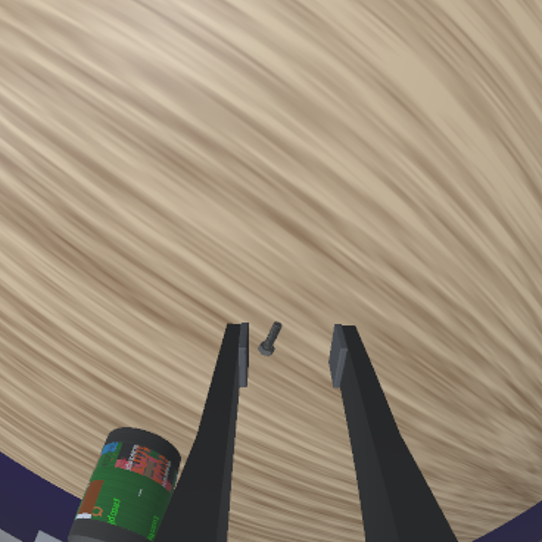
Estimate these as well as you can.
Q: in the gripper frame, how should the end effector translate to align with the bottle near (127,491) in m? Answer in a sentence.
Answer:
You'd go 0.099 m to the left and 0.137 m down.
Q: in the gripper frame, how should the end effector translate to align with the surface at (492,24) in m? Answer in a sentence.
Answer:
You'd go 0.096 m to the right and 0.126 m up.
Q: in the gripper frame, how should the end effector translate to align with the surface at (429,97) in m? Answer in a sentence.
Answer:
You'd go 0.064 m to the right and 0.084 m up.
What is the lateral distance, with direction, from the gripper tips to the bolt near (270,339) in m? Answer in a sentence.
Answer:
It comes to 0.007 m to the left.
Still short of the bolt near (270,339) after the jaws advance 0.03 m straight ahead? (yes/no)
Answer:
Yes
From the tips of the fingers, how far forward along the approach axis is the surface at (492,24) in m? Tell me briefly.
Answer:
About 0.058 m, forward only.
